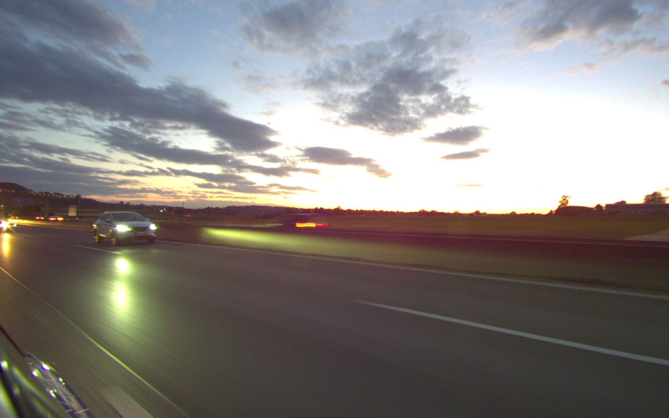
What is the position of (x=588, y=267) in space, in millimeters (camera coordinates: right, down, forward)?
(5336, 1191, 7152)

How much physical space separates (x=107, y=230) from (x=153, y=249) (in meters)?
5.45

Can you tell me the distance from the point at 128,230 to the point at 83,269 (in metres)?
10.2

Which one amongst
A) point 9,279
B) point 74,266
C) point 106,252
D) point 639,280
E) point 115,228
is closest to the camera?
point 639,280

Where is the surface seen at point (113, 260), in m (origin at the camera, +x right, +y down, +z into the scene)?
(-7.23, 1.70, 11.66)

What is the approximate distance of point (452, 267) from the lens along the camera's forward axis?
8872 mm

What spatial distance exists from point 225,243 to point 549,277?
41.7 ft

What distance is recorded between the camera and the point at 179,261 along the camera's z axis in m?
11.0

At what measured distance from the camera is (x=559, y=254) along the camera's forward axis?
297 inches

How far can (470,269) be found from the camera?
858 centimetres

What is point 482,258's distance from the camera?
8548 mm

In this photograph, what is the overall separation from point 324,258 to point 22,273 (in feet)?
26.7

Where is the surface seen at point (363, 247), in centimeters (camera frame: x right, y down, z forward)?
(108, 122, 1092)

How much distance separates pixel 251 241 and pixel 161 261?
4.26 meters

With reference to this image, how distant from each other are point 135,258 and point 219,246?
445cm

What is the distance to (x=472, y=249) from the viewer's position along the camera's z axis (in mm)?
8736

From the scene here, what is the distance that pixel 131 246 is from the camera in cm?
1659

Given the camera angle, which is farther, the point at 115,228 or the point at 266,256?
the point at 115,228

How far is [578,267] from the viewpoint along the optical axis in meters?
7.27

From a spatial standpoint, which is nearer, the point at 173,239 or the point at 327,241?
the point at 327,241

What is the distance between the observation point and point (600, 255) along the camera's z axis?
7082mm

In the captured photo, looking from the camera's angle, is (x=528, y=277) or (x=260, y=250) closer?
(x=528, y=277)

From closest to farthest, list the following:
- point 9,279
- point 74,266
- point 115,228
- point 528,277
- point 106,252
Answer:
point 528,277 → point 9,279 → point 74,266 → point 106,252 → point 115,228
